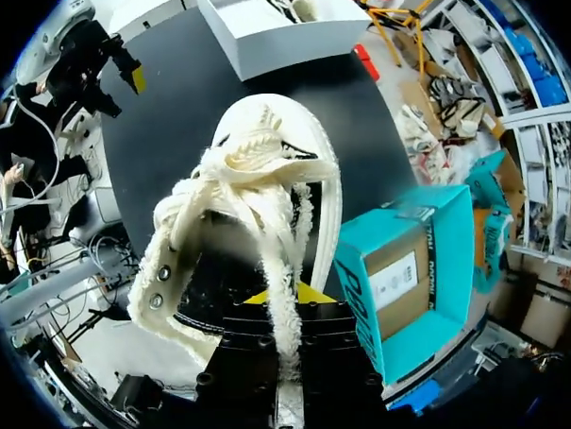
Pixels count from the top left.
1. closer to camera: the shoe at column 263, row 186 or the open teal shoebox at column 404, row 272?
the shoe
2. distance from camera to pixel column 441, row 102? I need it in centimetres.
100.0 centimetres
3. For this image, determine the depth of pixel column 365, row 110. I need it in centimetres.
38.6 centimetres
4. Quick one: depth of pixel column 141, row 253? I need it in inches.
14.0 inches
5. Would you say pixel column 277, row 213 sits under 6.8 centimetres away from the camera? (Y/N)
N
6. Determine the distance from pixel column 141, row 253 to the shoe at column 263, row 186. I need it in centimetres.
41.8 centimetres
